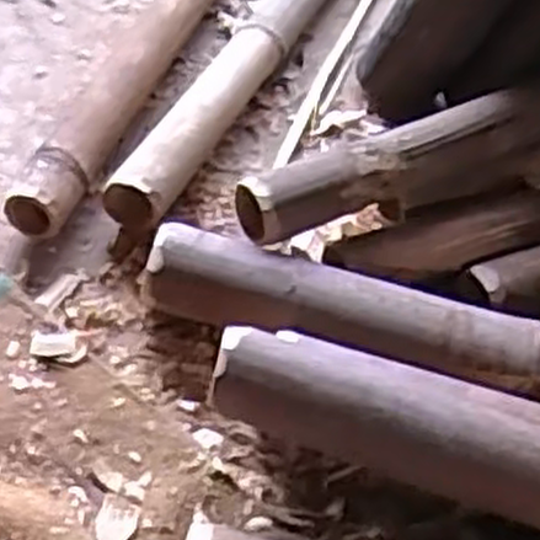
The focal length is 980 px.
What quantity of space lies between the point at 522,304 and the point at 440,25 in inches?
9.17

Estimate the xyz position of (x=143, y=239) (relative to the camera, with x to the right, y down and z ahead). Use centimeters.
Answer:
(-9.2, -2.2, 70.7)

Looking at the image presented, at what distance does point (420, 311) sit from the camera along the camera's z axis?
0.644 meters

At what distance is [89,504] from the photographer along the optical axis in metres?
0.570

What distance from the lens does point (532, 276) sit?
709mm

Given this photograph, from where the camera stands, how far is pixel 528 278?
0.706 m

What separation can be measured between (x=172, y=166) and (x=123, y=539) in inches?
10.28

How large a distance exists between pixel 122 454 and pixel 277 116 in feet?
1.137

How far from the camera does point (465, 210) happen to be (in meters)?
0.733

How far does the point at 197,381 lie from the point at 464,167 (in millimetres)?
256

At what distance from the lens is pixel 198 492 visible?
0.592 metres

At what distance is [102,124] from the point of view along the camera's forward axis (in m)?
0.721

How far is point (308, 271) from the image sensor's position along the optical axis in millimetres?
651

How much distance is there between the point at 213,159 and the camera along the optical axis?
77.0 centimetres

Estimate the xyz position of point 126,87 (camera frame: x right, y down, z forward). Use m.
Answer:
(-0.110, -0.140, 0.739)

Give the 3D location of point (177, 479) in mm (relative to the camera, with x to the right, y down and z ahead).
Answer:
(-56, 123, 595)

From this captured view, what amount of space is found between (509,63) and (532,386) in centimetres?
28.9

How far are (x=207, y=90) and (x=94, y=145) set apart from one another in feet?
0.380
